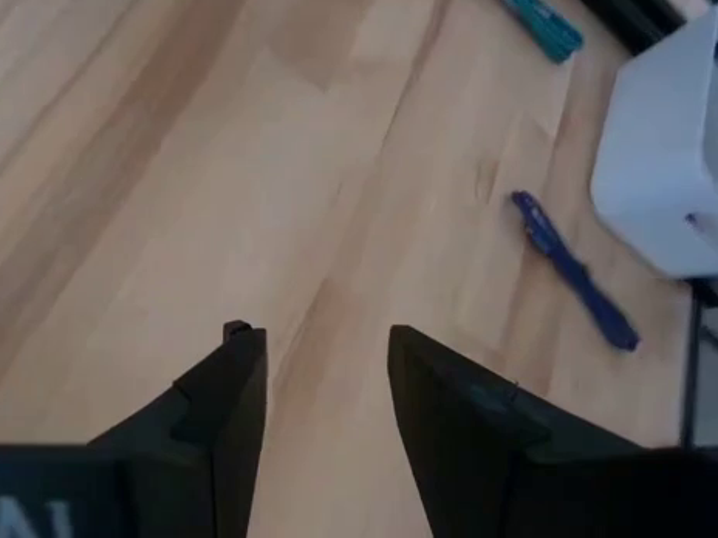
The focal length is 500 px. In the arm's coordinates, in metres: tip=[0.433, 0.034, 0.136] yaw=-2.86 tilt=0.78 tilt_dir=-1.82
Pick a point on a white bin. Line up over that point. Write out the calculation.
White bin: at (695, 136)
Going straight down, the gripper lands at: (175, 389)
Gap right in the image ≈ 0.330 m
Gap up in the image ≈ 0.172 m
Image right, in the arm's axes = (cos(yaw), sin(yaw)) = (cos(-2.86), sin(-2.86)) = (-0.961, -0.278)
Image up, in the arm's axes = (-sin(yaw), cos(yaw)) = (0.278, -0.961)
Move = gap right × image right + gap up × image up = 0.330 × (-0.961, -0.278) + 0.172 × (0.278, -0.961) = (-0.269, -0.257) m
New position = tip + move = (0.433, 0.034) + (-0.269, -0.257) = (0.164, -0.223) m
Length of the move = √((-0.269)² + (-0.257)²) = 0.372 m
Lined up before moving (within 0.02 m)? 0.372 ≥ 0.02, so no
